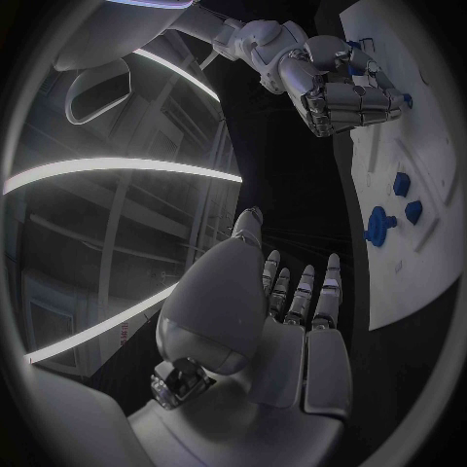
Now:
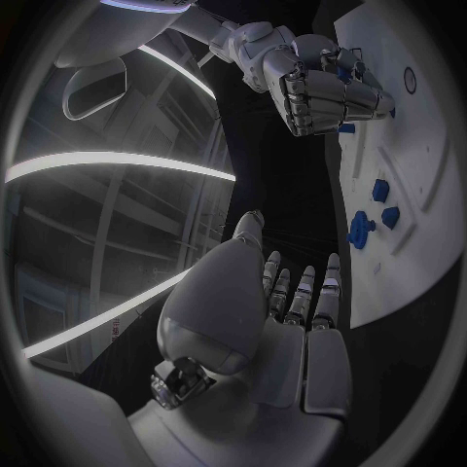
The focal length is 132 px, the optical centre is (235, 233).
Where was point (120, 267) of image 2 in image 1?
[128, 271]
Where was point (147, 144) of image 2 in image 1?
[152, 149]
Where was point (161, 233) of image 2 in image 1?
[169, 237]
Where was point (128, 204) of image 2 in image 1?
[135, 209]
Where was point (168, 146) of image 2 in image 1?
[173, 150]
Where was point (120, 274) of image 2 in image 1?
[128, 279]
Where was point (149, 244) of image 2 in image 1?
[157, 248]
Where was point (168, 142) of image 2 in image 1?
[173, 146]
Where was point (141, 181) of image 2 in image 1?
[147, 186]
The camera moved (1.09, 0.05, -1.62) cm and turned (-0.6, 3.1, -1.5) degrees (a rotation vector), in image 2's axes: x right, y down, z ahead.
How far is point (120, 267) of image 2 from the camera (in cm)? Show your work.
Same point in image 1: (128, 271)
Lens distortion: too large to triangulate
Depth ≈ 166.3 cm
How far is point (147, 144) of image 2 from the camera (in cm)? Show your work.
Same point in image 1: (152, 149)
Lens distortion: too large to triangulate
Depth ≈ 178.5 cm
